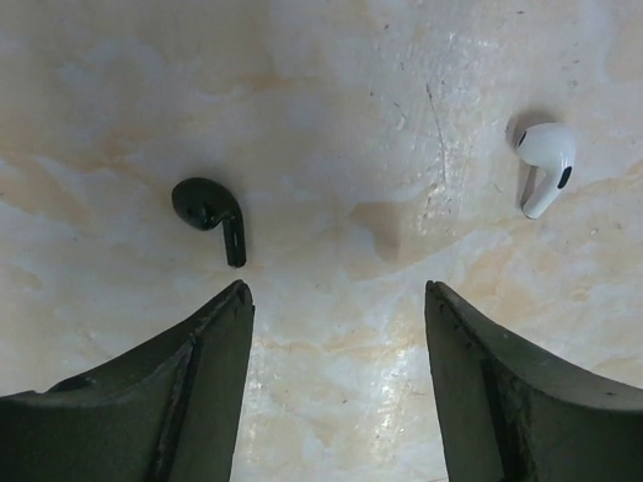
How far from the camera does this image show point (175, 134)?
0.441 ft

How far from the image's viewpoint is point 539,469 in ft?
0.210

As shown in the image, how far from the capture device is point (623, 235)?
170 mm

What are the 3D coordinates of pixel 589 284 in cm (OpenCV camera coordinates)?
(10.3, 1.7, 18.0)

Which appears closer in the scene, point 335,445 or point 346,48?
point 346,48

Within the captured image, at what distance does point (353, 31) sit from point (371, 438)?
6.52 inches

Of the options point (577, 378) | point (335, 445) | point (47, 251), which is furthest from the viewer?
point (335, 445)

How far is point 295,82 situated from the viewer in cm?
13.1

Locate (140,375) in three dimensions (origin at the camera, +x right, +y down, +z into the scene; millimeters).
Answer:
(-30, 22, 81)

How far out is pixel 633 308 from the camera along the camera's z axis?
0.189 meters

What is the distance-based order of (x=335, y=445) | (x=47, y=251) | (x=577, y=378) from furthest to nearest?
1. (x=335, y=445)
2. (x=47, y=251)
3. (x=577, y=378)

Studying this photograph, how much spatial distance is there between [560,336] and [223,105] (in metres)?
0.157

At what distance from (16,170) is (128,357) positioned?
7.7 centimetres

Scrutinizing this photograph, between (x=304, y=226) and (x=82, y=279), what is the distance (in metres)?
0.072

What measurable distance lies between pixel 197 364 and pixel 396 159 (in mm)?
85

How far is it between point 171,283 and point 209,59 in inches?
2.85

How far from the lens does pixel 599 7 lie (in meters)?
0.129

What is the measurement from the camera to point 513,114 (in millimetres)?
142

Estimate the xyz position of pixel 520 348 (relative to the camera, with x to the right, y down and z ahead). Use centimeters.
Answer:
(3.9, 2.1, 9.2)

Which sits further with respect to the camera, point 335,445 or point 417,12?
point 335,445

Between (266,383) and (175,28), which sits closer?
(175,28)

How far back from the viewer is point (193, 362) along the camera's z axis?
0.303 feet

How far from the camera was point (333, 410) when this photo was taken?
0.198 metres
